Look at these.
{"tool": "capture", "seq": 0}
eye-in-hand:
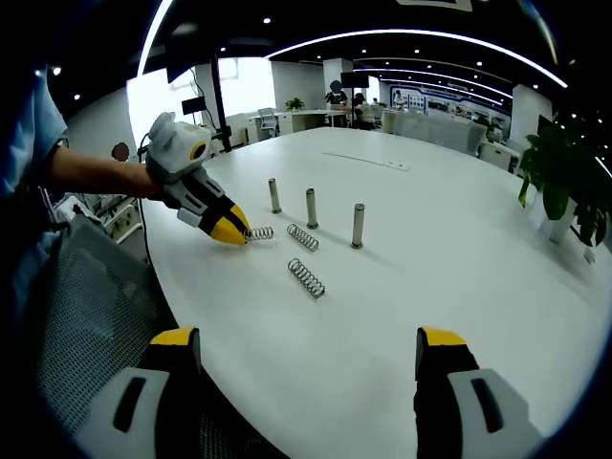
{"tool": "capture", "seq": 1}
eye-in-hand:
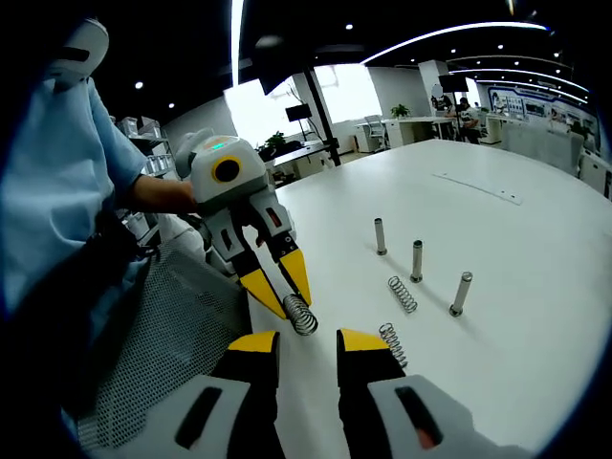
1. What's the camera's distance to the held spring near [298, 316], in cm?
13.6 centimeters
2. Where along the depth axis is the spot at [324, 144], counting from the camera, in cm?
101.2 centimeters
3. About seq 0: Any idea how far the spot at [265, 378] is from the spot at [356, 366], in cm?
7.4 centimeters
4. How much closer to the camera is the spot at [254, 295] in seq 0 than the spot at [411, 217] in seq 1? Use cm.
15.6 centimeters
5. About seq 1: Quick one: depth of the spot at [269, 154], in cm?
211.8 centimeters
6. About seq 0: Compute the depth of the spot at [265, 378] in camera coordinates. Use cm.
13.2 centimeters
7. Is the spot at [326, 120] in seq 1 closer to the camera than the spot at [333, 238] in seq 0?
no
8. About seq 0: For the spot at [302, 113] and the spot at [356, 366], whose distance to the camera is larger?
the spot at [302, 113]
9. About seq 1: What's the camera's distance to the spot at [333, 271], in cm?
30.3 centimeters
